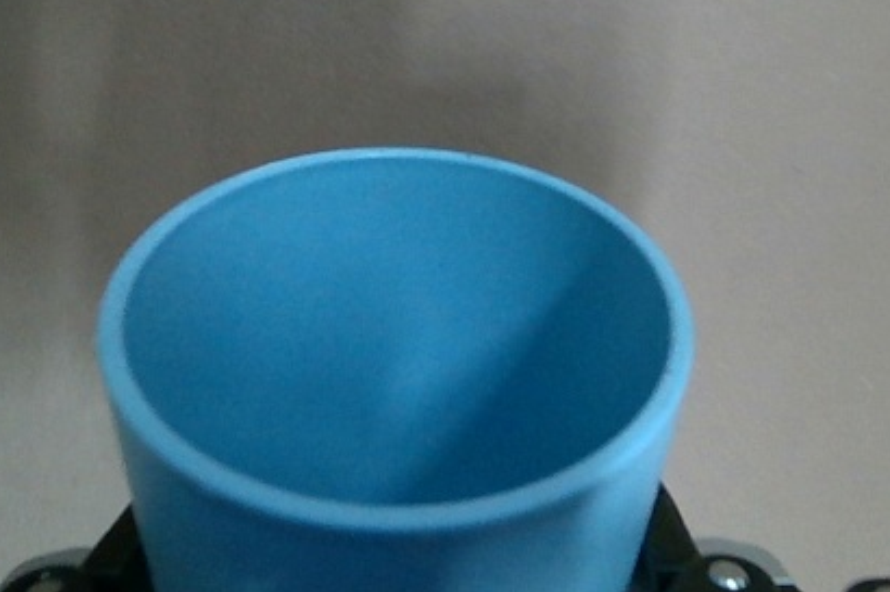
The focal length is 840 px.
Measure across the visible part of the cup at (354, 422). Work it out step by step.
Actual span ≈ 6.2 cm
Edges: (118, 422), (674, 422)
Span in pixels = 674 - 118 = 556 px
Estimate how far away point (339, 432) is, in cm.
15.2
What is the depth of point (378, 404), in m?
0.15
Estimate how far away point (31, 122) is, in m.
0.16
